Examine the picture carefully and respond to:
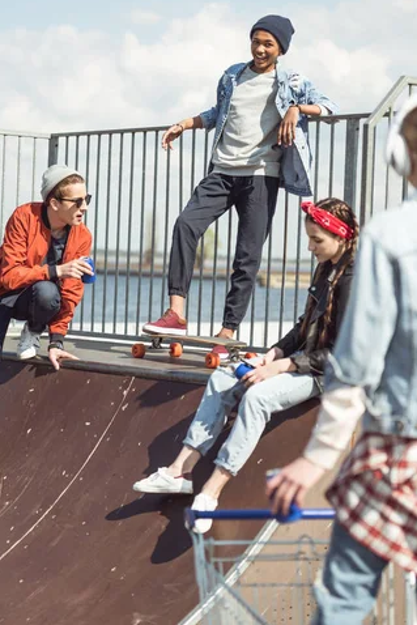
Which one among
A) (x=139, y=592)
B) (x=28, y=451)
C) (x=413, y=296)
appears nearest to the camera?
(x=413, y=296)

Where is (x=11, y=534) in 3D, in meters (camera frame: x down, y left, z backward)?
(1.27, 1.13, -5.96)

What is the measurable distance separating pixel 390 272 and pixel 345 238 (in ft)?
9.25

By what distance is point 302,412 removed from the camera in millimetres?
5185

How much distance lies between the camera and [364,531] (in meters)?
2.34

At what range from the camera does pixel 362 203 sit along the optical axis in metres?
6.19

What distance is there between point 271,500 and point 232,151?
16.8 feet

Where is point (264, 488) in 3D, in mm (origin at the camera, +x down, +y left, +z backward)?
(856, -274, -5085)

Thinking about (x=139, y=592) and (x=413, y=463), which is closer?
(x=413, y=463)

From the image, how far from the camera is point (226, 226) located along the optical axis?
803cm

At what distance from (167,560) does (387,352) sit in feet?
9.66

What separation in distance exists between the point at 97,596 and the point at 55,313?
250cm

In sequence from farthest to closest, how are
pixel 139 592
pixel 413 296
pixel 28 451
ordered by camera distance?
pixel 28 451
pixel 139 592
pixel 413 296

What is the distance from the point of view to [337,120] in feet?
23.6

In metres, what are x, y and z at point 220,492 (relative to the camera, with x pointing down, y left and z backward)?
(0.88, -0.06, -5.11)

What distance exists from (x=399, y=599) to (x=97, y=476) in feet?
8.31

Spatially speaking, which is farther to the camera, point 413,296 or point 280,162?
point 280,162

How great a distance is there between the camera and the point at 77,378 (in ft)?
22.6

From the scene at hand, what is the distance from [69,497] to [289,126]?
9.23ft

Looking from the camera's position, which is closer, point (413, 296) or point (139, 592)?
point (413, 296)

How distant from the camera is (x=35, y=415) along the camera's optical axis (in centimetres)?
691

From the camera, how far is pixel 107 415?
252 inches

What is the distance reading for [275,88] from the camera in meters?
7.17
